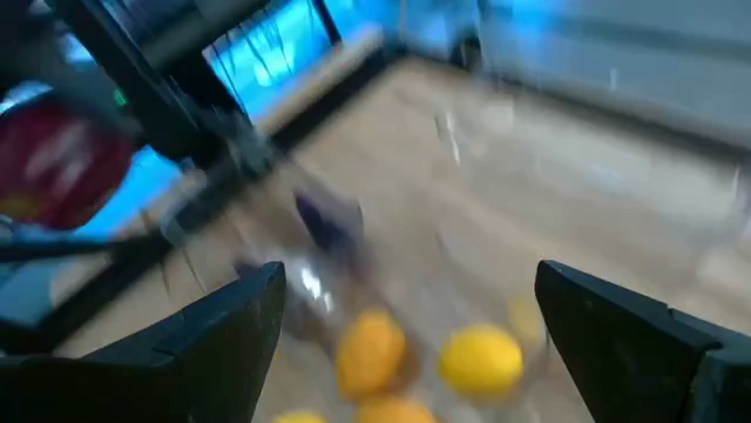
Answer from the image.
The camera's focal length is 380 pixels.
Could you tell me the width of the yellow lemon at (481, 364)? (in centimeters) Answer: The yellow lemon at (481, 364): about 6.4 cm.
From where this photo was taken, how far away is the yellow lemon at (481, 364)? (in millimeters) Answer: I'd say 293 mm.
